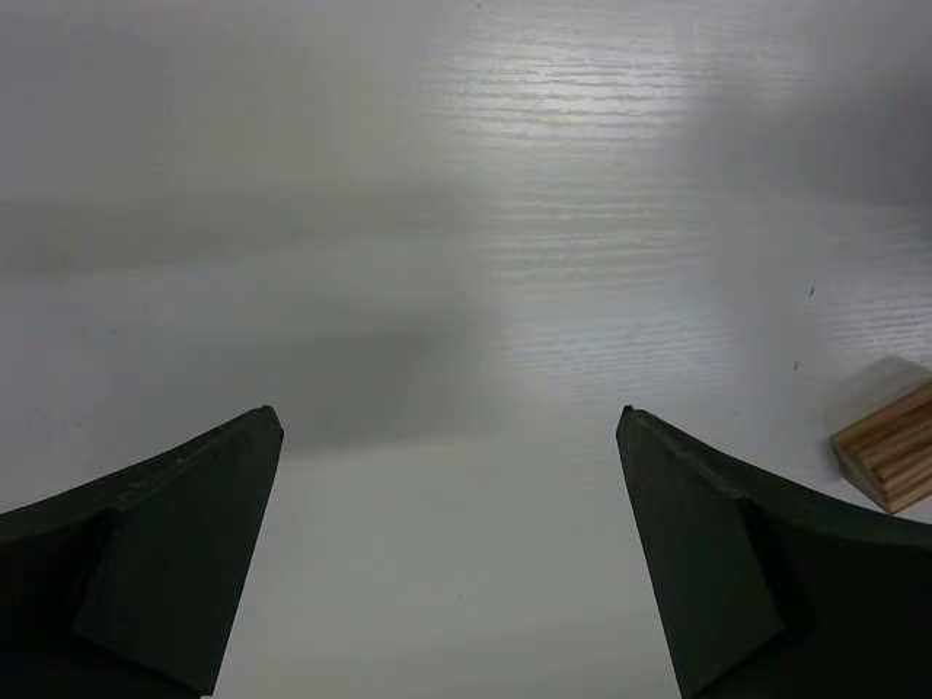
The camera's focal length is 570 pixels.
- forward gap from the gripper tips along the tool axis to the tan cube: 4.4 cm
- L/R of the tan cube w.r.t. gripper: Right
